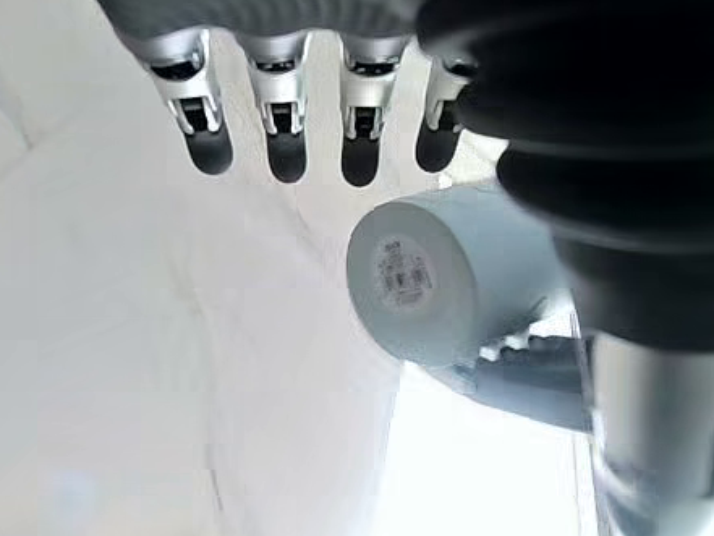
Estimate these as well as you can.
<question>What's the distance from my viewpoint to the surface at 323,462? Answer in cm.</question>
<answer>62.7 centimeters</answer>
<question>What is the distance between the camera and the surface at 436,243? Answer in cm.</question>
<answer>22.0 centimeters</answer>
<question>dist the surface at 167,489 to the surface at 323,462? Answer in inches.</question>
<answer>7.4 inches</answer>
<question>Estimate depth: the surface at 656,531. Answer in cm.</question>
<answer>12.9 centimeters</answer>
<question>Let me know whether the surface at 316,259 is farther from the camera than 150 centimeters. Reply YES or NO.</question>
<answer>NO</answer>
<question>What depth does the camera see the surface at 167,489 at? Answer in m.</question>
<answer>0.524 meters</answer>
